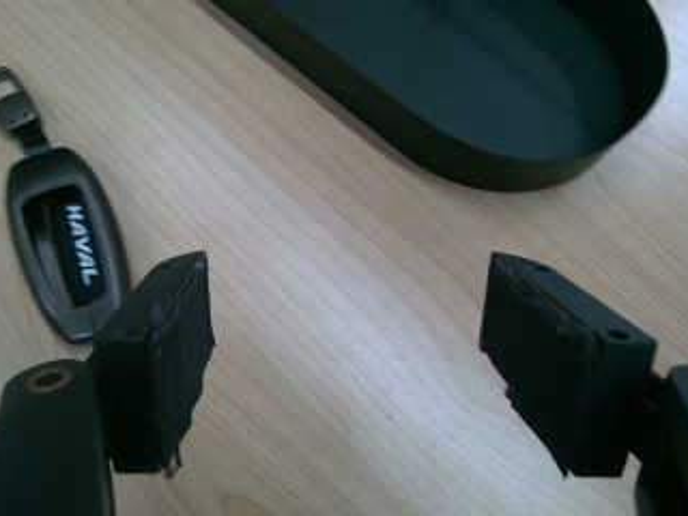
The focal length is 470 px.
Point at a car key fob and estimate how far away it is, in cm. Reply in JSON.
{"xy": [65, 231], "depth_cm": 19.1}
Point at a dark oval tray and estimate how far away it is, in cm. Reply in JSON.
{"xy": [502, 87], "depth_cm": 25.0}
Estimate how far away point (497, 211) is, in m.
0.225
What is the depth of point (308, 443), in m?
0.183
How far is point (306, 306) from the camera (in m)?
0.203
